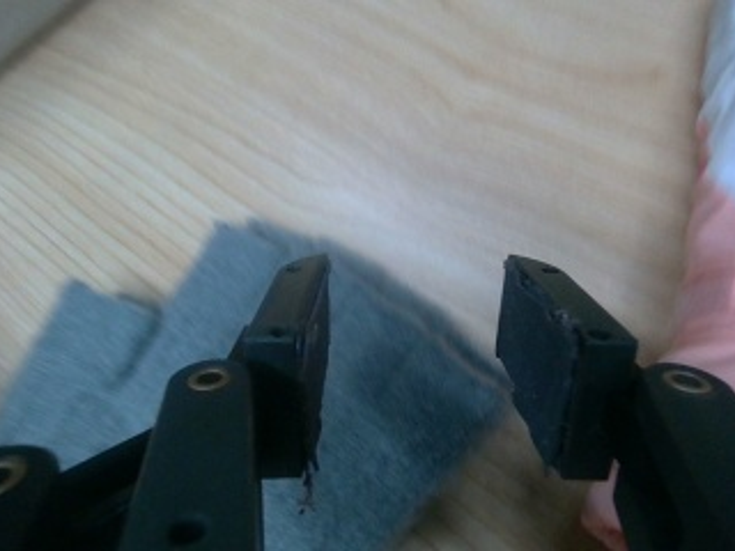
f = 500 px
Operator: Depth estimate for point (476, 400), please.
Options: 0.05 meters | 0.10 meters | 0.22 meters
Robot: 0.10 meters
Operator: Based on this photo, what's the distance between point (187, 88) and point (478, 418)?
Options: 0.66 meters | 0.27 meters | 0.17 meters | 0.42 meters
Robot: 0.17 meters
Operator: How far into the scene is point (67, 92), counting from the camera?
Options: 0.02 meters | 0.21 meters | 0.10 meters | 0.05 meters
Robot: 0.21 meters
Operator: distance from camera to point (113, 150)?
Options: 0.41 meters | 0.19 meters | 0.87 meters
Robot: 0.19 meters
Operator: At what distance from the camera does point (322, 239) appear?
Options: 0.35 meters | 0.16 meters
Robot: 0.16 meters
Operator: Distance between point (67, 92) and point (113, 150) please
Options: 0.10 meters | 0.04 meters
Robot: 0.04 meters
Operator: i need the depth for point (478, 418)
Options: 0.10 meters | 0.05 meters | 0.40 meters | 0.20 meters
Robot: 0.10 meters
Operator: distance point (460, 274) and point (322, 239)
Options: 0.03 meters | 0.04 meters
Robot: 0.04 meters
